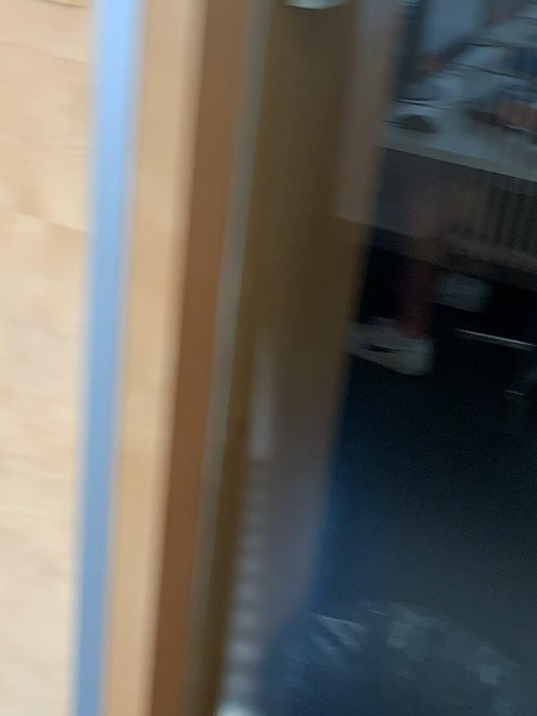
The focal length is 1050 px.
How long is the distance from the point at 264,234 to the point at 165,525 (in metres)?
0.40

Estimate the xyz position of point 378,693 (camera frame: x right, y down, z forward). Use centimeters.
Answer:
(17, 52, 171)

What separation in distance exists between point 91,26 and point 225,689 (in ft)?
3.72

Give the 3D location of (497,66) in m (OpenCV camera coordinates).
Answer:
(0.70, -0.89, 3.19)

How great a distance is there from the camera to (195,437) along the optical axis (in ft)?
3.39

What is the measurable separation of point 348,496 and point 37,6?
1936mm

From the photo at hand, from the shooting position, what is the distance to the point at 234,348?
126 centimetres

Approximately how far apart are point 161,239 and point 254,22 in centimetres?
30

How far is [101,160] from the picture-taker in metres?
0.83

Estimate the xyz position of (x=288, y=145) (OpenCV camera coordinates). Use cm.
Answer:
(2, -25, 121)

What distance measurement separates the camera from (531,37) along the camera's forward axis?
3317 millimetres

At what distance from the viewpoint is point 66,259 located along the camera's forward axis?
0.88 m

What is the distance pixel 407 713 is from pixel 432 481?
1017 mm

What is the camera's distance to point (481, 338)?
3.15m

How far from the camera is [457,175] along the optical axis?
2740 mm

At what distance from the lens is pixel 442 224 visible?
288cm

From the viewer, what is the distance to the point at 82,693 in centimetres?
111
